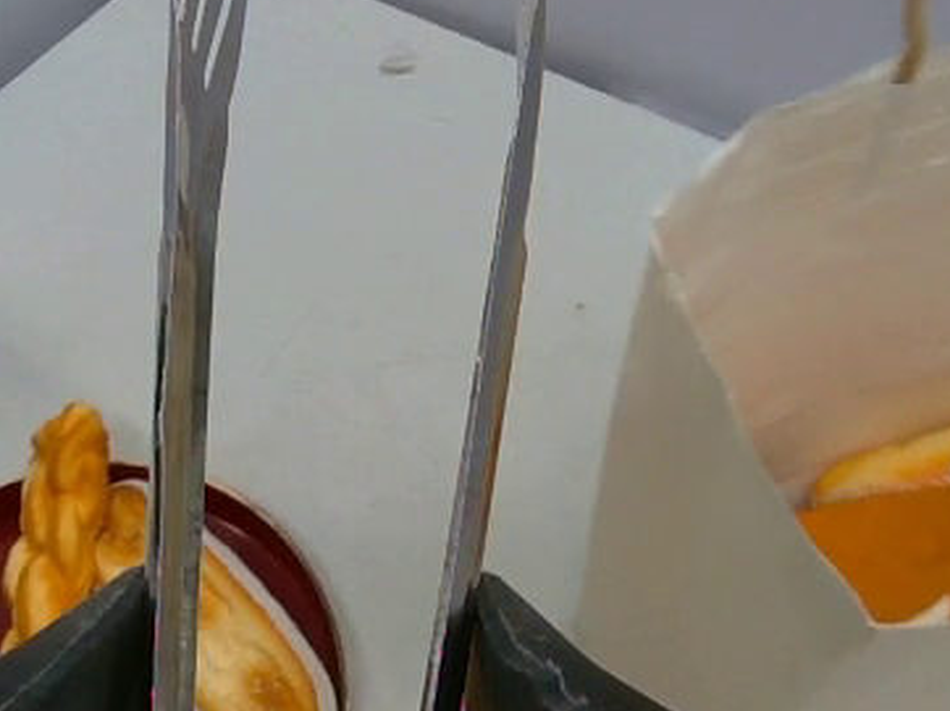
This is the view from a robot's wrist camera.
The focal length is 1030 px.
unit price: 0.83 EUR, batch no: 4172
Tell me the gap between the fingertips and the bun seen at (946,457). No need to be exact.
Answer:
It measures 41 cm.
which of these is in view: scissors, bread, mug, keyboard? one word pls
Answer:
bread
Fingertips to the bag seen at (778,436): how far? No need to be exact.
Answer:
It's 33 cm.
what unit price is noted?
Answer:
0.83 EUR
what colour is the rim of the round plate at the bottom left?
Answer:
dark red
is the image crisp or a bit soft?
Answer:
a bit soft and grainy
